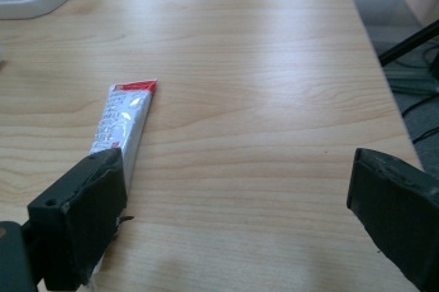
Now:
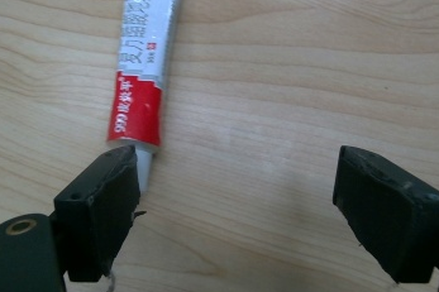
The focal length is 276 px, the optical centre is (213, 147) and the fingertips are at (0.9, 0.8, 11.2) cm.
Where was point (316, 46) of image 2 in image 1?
[257, 131]
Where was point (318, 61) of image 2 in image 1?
[260, 141]
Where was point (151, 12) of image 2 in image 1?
[117, 123]
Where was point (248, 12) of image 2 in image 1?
[199, 117]
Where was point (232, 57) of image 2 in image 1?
[187, 149]
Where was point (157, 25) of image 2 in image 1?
[122, 132]
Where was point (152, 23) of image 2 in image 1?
[117, 130]
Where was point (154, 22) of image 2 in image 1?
[119, 130]
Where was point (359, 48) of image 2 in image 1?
[294, 128]
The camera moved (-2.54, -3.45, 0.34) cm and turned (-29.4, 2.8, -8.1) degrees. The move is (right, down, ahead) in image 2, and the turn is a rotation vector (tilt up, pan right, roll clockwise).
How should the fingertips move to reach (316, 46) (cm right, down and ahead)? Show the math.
Match in image 1: (257, 131)
Lens distortion: small
Corrected for the turn = (257, 131) rotated by (29.4, -2.8, 8.1) degrees = (263, -22)
Parallax in y = -22 - 46 = -68 px
Pixels from centre = -22 - 147 = -169 px
Depth = (focal length * move down - pixels from centre * move ahead) / parallax = (276 * (-3.45) - (-169) * 0.34) / (-68) = (-952.2 - (-57.46)) / (-68) = -894.74 / (-68) = 13.2 cm
Right of the camera = (x - centre x) * depth / focal length = (316 - 213) * 13.2 / 276 = 4.9 cm
Down from the camera = (y - centre y) * depth / focal length = (46 - 147) * 13.2 / 276 = -4.8 cm
From the fingertips = (right, down, depth) - fingertips = (4.9, -4.8, 13.2) - (0.9, 0.8, 11.2) = (4.0, -5.6, 2.0) cm
Between the fingers? no
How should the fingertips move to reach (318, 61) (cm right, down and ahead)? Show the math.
Match in image 1: (260, 141)
Lens distortion: small
Corrected for the turn = (260, 141) rotated by (29.4, -2.8, 8.1) degrees = (264, -8)
Parallax in y = -8 - 61 = -69 px
Pixels from centre = -8 - 147 = -155 px
Depth = (focal length * move down - pixels from centre * move ahead) / parallax = (276 * (-3.45) - (-155) * 0.34) / (-69) = (-952.2 - (-52.7)) / (-69) = -899.5 / (-69) = 13.0 cm
Right of the camera = (x - centre x) * depth / focal length = (318 - 213) * 13.0 / 276 = 4.9 cm
Down from the camera = (y - centre y) * depth / focal length = (61 - 147) * 13.0 / 276 = -4.1 cm
From the fingertips = (right, down, depth) - fingertips = (4.9, -4.1, 13.0) - (0.9, 0.8, 11.2) = (4.0, -4.9, 1.8) cm
Between the fingers? no
